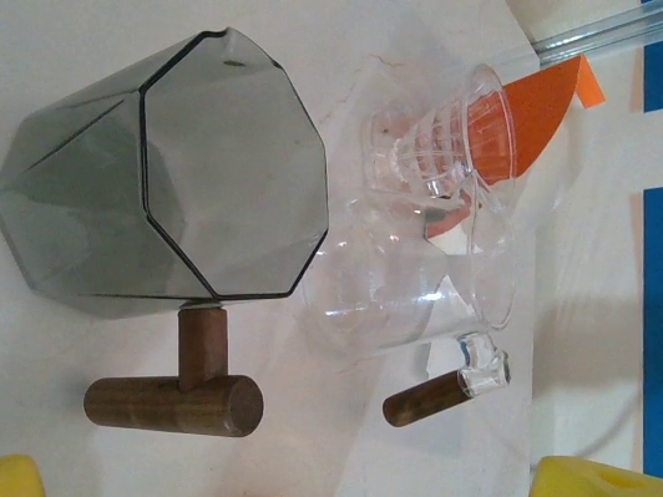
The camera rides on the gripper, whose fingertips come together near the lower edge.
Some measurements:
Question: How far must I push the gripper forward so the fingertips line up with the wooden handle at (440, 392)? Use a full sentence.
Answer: Only counting the approach direction, the wooden handle at (440, 392) is forward of the fingertip plane by 18.6 cm.

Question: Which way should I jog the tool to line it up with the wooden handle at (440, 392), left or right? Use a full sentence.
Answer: The side of the gripper that the wooden handle at (440, 392) is on is the right.

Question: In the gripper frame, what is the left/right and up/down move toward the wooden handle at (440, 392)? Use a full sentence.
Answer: To line the gripper up with the wooden handle at (440, 392) in its own frame, it should move 10.0 cm right and 11.7 cm down.

